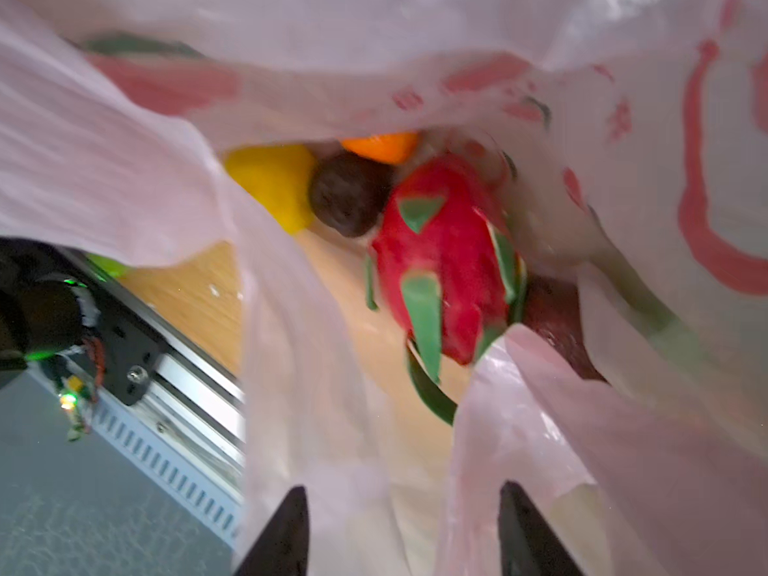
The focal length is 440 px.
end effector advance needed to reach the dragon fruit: 159 mm
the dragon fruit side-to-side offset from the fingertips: 28 mm right
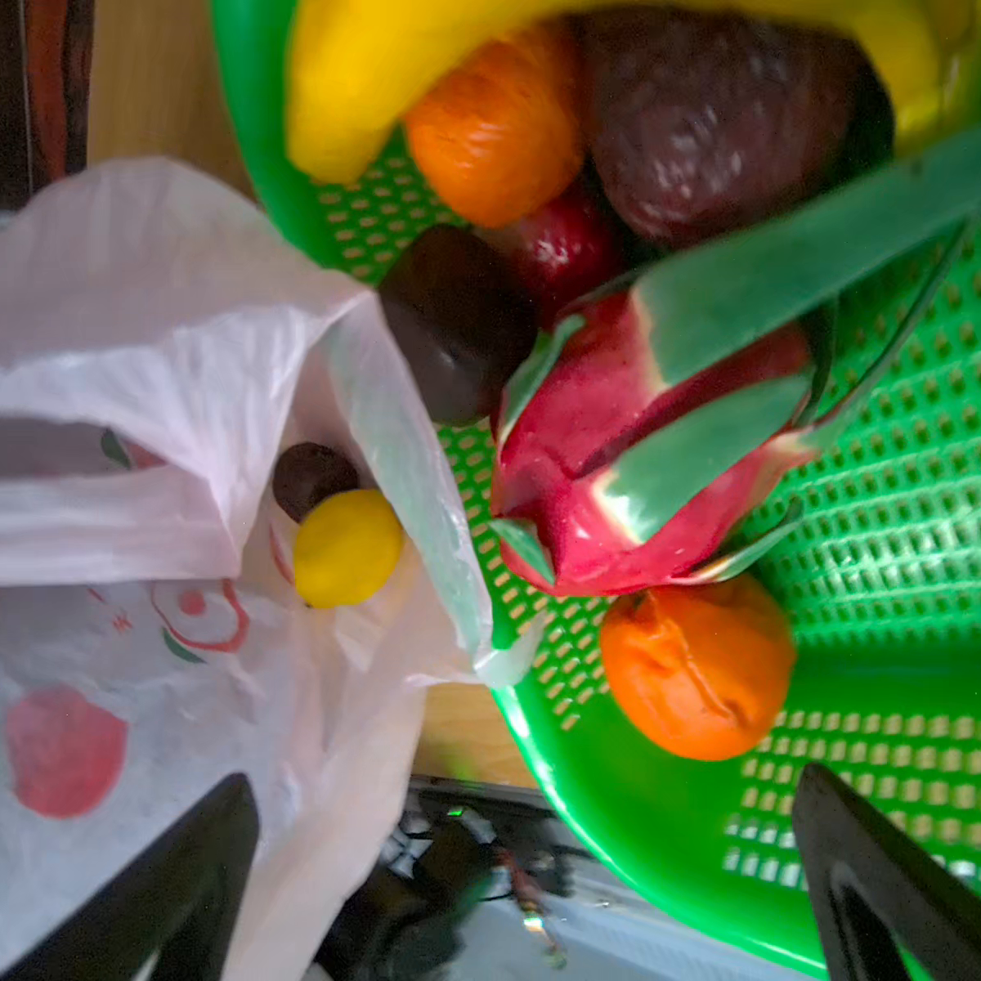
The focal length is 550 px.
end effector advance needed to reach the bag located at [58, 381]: 68 mm
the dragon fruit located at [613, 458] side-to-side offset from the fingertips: 27 mm right
